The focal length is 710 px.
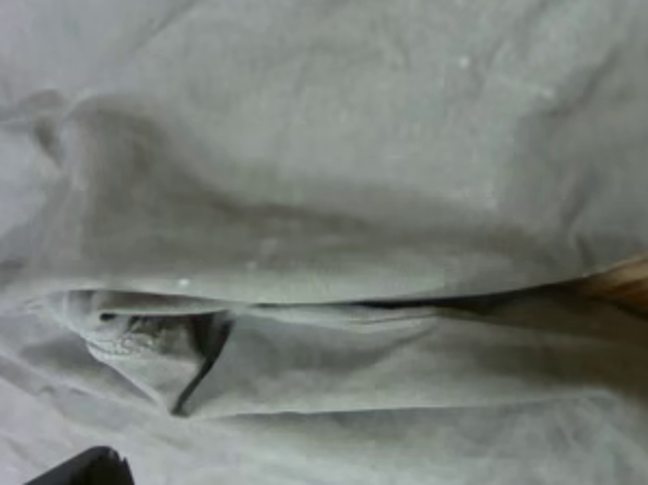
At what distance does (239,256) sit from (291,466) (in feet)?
0.273

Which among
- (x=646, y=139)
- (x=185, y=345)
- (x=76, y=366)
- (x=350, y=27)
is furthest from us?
(x=76, y=366)

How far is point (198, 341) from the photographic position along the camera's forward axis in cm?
26.4

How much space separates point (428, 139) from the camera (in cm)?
19.4

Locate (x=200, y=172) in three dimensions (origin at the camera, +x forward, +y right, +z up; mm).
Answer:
(244, -40, 24)

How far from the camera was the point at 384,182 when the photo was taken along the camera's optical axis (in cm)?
20.7

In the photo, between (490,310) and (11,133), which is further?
(11,133)

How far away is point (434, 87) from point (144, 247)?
12.2cm

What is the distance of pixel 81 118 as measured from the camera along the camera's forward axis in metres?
0.262

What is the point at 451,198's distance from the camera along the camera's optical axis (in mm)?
197

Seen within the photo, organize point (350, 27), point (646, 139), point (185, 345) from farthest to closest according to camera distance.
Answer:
point (185, 345)
point (350, 27)
point (646, 139)

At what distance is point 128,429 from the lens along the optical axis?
1.040 feet

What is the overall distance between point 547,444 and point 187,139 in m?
0.149

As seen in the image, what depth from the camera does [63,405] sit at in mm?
340

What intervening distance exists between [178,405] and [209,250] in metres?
0.065

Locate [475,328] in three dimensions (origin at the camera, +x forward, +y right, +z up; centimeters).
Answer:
(19.7, 4.3, -2.4)

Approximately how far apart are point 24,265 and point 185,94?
0.386ft

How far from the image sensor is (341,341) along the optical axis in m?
0.225

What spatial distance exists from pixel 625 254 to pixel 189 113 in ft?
0.469

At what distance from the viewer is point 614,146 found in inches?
6.64

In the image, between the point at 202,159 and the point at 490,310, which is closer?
the point at 490,310

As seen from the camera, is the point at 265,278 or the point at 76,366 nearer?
the point at 265,278

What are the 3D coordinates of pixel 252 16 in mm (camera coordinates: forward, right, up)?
(208, -20, 66)
